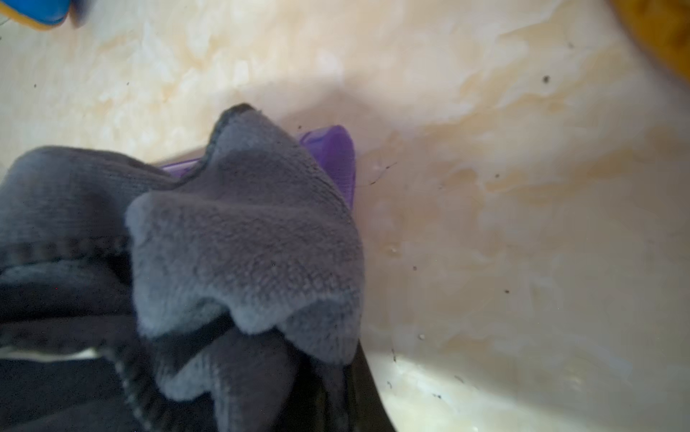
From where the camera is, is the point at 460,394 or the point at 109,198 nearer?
the point at 109,198

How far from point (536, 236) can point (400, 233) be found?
0.054 metres

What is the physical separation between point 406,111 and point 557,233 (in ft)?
0.262

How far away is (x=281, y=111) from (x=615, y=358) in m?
0.184

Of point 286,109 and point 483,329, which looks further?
point 286,109

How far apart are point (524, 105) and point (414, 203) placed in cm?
5.8

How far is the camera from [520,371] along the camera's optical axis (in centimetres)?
10.1

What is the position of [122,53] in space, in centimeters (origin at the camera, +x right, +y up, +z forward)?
(-19.5, 13.2, 21.8)

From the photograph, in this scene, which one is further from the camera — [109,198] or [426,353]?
[426,353]

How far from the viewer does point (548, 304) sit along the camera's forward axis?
0.097 metres

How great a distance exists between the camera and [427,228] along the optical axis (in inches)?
4.55

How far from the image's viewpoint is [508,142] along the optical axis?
0.103 meters

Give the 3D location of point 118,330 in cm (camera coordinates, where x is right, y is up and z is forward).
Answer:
(-6.1, -3.2, 6.7)

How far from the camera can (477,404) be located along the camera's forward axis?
4.21 inches

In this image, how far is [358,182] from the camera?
12.9 cm

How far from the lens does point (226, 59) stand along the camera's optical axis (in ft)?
0.549

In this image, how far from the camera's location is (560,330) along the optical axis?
9.6 cm
